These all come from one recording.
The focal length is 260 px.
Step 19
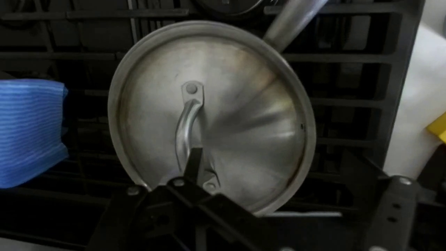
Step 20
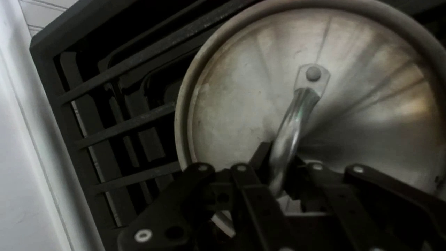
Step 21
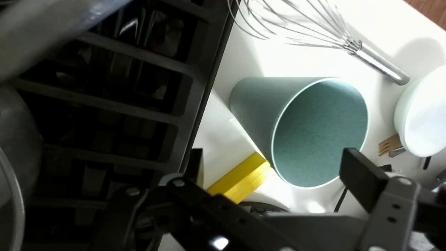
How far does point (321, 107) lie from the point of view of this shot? 241 millimeters
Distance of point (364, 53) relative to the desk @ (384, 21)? 70 millimeters
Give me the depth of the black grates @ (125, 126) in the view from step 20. 246 millimeters
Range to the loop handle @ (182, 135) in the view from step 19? 193 millimeters
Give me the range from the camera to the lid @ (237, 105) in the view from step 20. 181 millimeters
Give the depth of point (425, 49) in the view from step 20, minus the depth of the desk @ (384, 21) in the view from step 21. -194 millimeters
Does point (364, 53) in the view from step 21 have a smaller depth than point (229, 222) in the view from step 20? nope
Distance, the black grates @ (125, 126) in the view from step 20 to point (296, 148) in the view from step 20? 170 millimeters
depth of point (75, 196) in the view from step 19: 454 millimeters
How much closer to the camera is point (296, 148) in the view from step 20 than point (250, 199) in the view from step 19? 98 millimeters
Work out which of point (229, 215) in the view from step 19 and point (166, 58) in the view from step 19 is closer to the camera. point (229, 215) in the view from step 19
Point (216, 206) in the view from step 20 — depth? 120 millimeters
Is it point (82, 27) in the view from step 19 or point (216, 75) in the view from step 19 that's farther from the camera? point (82, 27) in the view from step 19
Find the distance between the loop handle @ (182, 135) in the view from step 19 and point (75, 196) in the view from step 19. 369 millimeters
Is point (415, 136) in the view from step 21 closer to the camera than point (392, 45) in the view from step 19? nope
